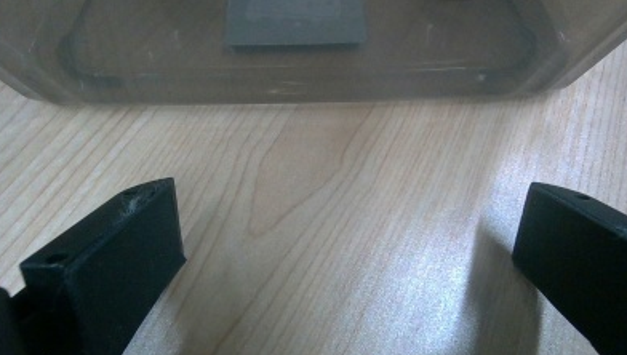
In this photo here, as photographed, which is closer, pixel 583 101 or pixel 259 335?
pixel 259 335

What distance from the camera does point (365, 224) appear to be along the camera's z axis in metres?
0.10

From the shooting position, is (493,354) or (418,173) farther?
(418,173)

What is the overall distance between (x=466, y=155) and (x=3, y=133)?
0.502 feet

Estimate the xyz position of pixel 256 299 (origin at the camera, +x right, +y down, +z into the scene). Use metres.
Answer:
(-0.015, 0.033, 0.093)

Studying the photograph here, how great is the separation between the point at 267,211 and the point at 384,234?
3.5cm

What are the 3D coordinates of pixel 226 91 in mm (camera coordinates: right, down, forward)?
(-27, -26, 107)

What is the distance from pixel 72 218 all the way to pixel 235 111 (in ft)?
0.19

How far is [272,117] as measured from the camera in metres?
0.11

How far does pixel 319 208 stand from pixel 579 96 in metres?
0.10

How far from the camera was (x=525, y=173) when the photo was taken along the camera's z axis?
11.1 cm

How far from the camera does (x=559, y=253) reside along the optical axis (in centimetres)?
7.4

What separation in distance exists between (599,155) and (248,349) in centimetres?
12.4

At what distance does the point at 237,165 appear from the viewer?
11.2cm

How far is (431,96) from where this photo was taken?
0.11 m

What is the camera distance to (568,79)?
0.394ft

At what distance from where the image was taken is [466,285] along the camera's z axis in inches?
3.78

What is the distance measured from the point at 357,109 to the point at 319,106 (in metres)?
0.01

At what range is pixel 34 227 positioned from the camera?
0.330ft

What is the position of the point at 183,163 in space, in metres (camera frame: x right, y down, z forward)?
(-0.042, -0.004, 0.112)
